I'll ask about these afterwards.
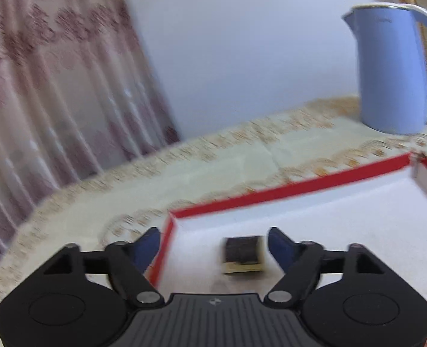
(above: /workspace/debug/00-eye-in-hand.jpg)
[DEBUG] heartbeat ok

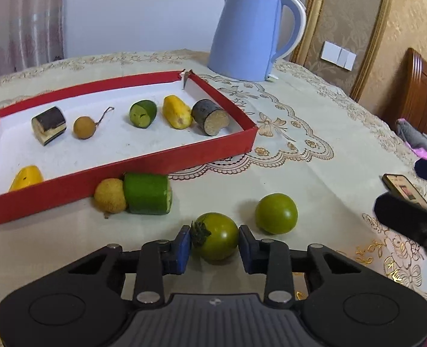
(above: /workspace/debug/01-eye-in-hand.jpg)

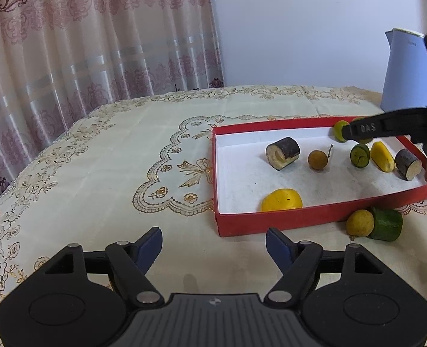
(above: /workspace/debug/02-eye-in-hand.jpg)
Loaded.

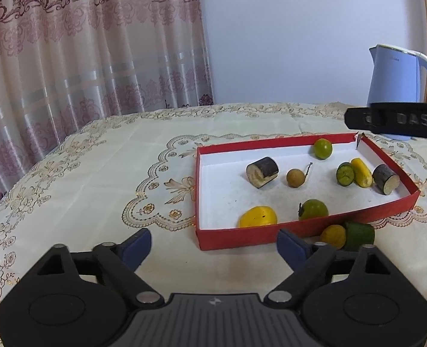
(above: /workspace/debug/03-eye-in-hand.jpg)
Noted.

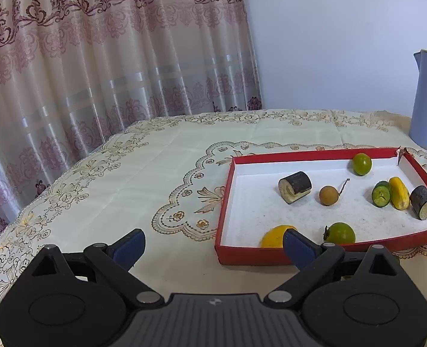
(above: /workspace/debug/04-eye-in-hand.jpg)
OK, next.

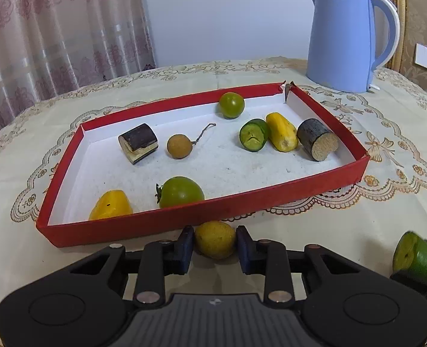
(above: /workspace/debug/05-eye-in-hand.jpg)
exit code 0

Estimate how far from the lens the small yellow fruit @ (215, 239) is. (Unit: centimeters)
Approximately 13.5 centimeters.
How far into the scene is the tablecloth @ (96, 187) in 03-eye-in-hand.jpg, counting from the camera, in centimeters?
Its depth is about 36.7 centimeters.
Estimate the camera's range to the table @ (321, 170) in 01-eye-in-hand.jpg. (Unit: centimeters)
27.1 centimeters, roughly.
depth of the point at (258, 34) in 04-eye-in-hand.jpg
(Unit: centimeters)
Its depth is about 114.8 centimeters.
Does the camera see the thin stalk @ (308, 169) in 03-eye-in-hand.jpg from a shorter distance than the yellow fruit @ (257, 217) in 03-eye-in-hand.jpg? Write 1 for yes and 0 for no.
0
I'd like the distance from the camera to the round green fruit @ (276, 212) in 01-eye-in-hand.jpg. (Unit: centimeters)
It's 17.1 centimeters away.
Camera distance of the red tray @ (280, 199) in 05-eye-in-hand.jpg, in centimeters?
It's 18.0 centimeters away.
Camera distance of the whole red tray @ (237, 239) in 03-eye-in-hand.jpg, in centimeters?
Somewhere near 22.7 centimeters.
